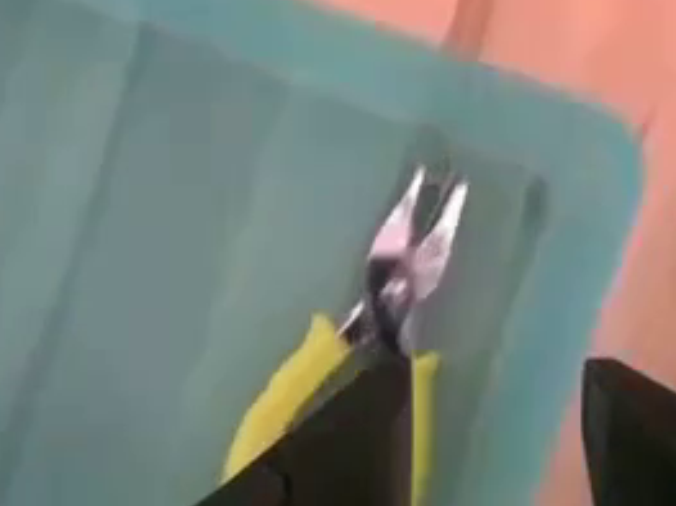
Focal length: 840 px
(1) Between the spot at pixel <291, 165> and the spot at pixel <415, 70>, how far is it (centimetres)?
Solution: ~5.3 centimetres
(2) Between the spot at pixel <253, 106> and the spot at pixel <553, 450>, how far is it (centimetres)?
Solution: ~15.5 centimetres
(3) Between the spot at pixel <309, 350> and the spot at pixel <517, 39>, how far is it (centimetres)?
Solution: ~12.7 centimetres
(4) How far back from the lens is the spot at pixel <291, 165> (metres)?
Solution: The spot at pixel <291, 165> sits about 0.282 metres away.
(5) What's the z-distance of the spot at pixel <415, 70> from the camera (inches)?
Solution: About 11.1 inches.
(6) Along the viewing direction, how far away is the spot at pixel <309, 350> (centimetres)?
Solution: I'd say 26.4 centimetres.
